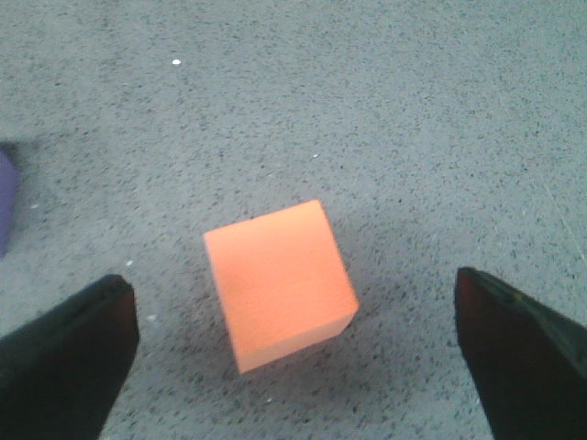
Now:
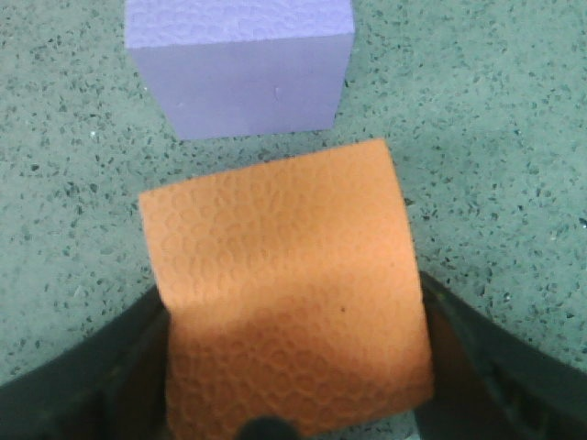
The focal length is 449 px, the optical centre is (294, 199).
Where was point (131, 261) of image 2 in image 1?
out of view
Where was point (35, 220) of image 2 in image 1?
out of view
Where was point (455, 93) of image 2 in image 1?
[95, 236]
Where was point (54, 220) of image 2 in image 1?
out of view
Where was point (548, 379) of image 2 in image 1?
on the gripper
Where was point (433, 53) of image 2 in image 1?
[88, 208]
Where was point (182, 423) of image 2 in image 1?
out of view
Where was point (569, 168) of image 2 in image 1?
[157, 287]
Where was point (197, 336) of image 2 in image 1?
out of view
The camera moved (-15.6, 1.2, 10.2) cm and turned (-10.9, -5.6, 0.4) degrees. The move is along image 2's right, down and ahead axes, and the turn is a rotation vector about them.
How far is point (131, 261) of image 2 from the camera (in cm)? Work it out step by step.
Same point in image 1: out of view, so can't triangulate
Depth ≈ 16.0 cm
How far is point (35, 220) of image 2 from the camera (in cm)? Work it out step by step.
Same point in image 1: out of view, so can't triangulate
Depth ≈ 16.4 cm
